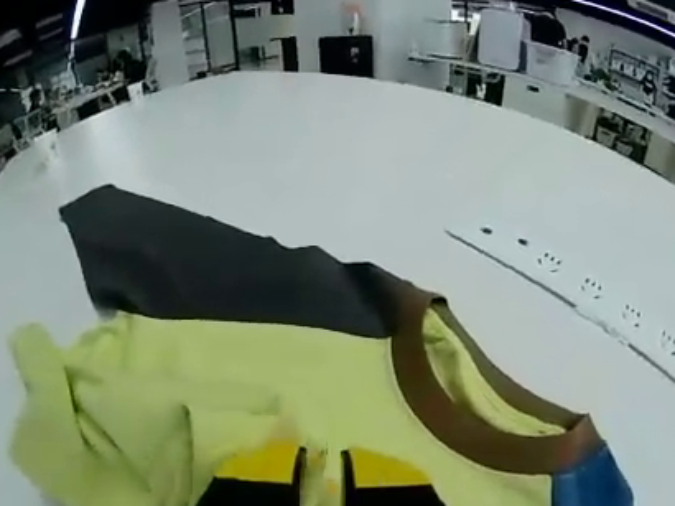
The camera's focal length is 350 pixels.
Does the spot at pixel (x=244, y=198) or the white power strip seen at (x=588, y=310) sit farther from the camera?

The spot at pixel (x=244, y=198)

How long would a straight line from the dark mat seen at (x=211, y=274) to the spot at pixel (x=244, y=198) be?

12.3 cm

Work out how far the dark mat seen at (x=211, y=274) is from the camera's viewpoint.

24.3 cm

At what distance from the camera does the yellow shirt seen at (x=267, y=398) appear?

15.6 cm

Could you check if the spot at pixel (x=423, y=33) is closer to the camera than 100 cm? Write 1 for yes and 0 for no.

0

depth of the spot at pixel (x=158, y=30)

421.1 cm

